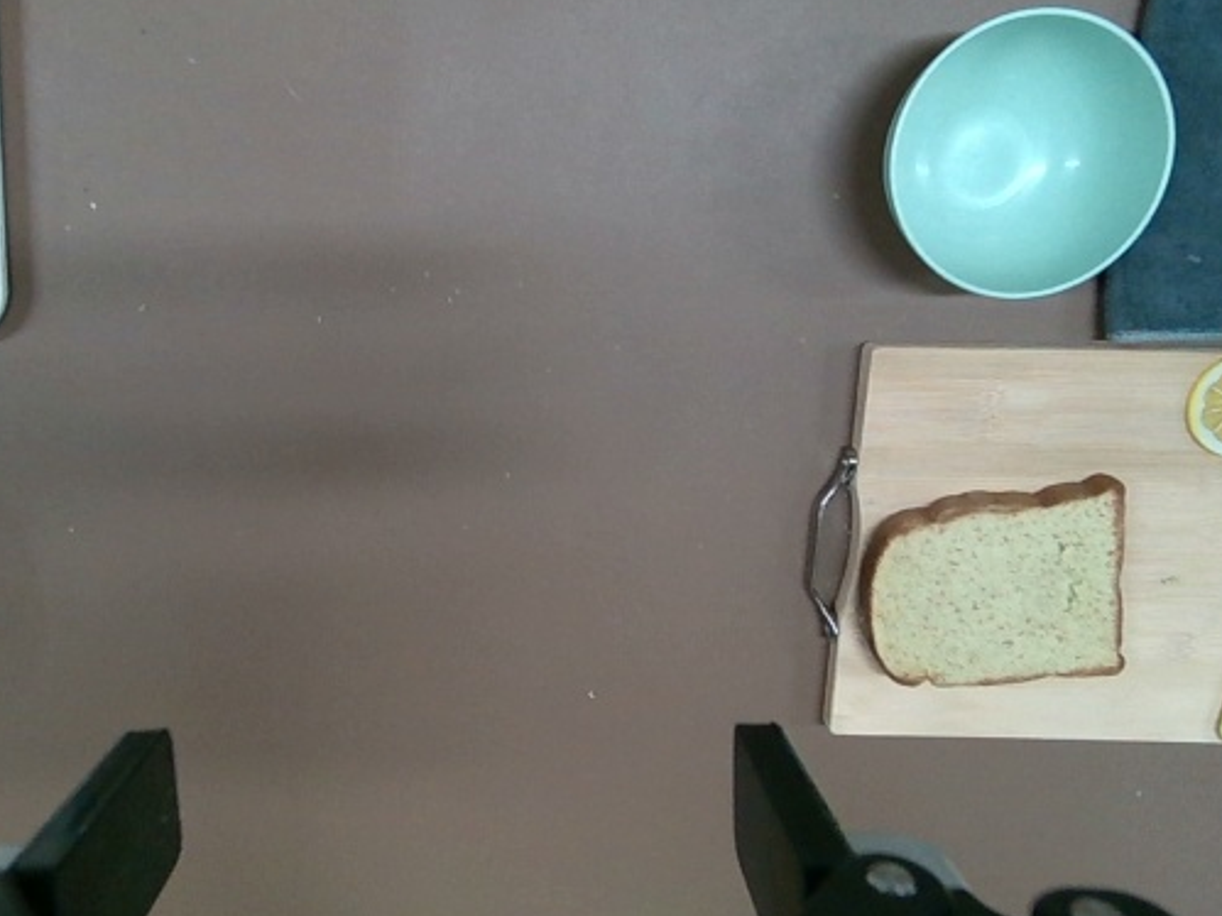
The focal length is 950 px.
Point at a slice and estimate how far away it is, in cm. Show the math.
Pixel: (990, 589)
Edge pixels: (866, 594), (1117, 574)
Span in the image = √((1117 - 866)² + (594 - 574)²) = 252 px
Physical span ≈ 13.9 cm
Depth = focal length × physical span / span in the image = 950 × 13.9 / 252 = 52.4 cm
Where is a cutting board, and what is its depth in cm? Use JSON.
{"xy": [951, 417], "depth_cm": 51.9}
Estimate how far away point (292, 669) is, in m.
0.576
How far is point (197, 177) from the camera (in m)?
0.506
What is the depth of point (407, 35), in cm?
48.6
